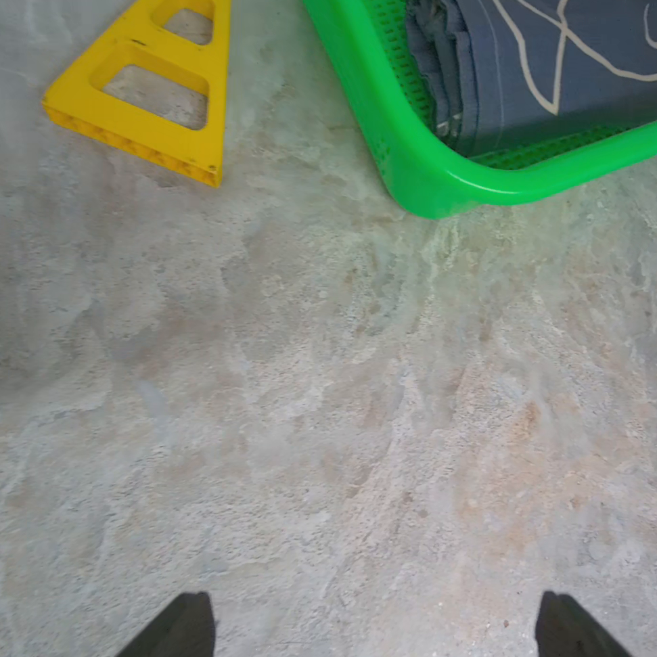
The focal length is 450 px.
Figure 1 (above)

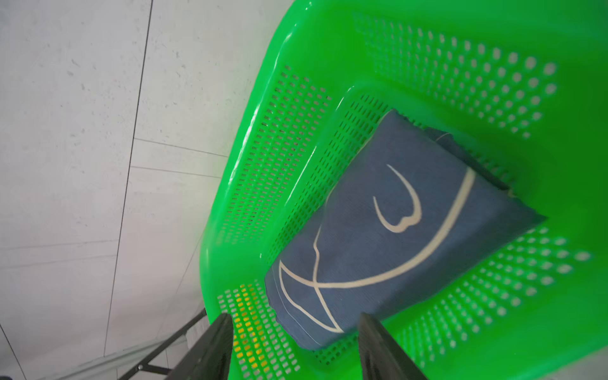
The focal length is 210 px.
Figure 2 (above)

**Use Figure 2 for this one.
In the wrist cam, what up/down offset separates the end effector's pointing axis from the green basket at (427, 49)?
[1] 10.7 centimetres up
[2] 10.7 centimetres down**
[1] 10.7 centimetres up

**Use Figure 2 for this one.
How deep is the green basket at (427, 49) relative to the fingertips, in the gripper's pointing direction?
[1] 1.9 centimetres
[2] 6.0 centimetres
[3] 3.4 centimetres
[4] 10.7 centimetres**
[4] 10.7 centimetres

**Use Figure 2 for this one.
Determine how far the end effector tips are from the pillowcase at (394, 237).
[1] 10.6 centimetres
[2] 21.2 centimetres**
[1] 10.6 centimetres

